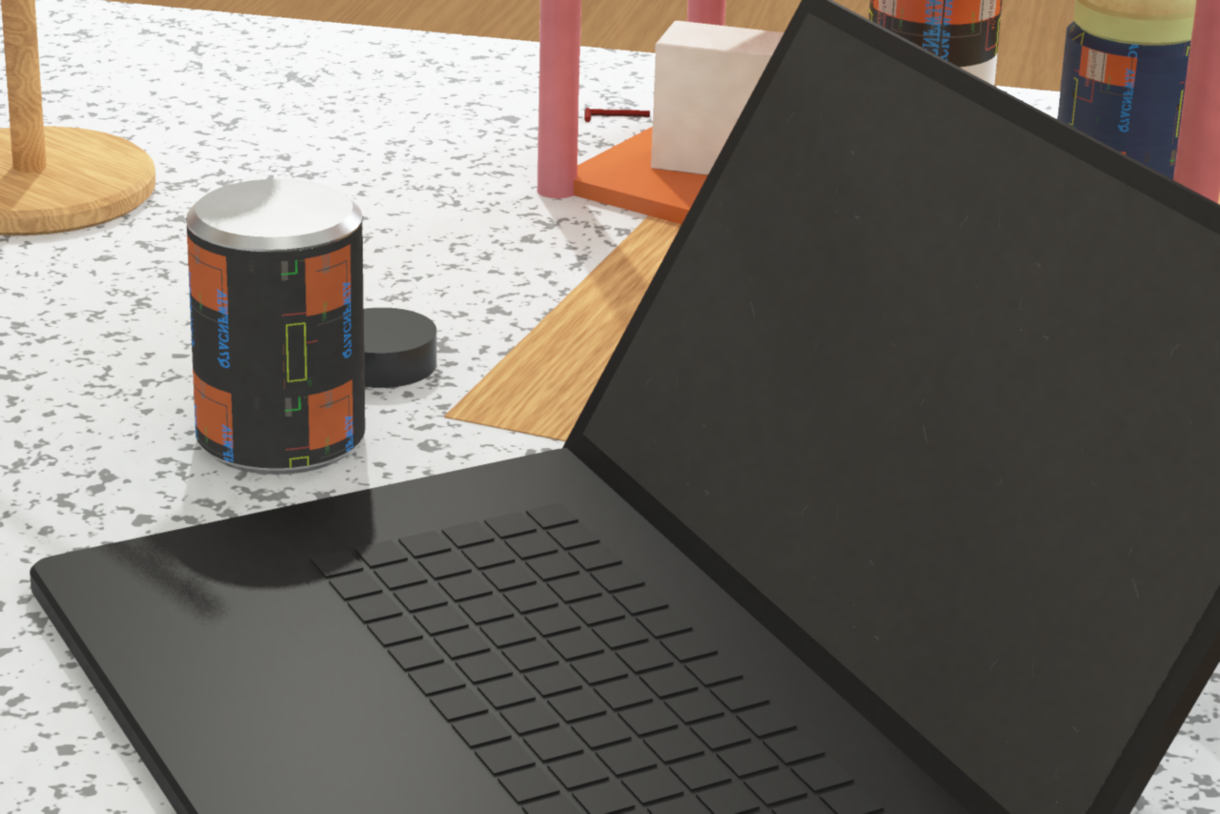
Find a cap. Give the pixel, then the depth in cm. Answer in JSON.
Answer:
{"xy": [397, 347], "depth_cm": 123.4}

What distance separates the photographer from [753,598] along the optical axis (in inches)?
40.91

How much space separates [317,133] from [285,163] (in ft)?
0.16

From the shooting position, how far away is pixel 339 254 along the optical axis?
1.12 metres

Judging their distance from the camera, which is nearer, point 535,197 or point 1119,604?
point 1119,604

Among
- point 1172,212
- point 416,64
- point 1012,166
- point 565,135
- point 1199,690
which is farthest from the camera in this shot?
point 416,64

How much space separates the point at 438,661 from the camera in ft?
3.28

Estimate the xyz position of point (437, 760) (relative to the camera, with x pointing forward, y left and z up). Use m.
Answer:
(0.941, 0.060, -0.123)

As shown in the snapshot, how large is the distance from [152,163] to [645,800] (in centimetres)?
64.5

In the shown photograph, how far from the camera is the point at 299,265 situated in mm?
1113

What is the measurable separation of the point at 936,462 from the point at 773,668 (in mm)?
98

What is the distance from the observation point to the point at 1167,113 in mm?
1312

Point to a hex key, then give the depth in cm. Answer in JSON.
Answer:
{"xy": [615, 112], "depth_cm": 157.2}

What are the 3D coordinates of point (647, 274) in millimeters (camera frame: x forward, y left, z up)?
(1363, -19, 67)

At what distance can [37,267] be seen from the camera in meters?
1.35

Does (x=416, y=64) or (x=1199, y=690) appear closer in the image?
(x=1199, y=690)

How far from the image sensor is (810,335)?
1059mm

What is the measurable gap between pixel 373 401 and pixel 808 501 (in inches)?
10.59

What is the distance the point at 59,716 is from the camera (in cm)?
98.2
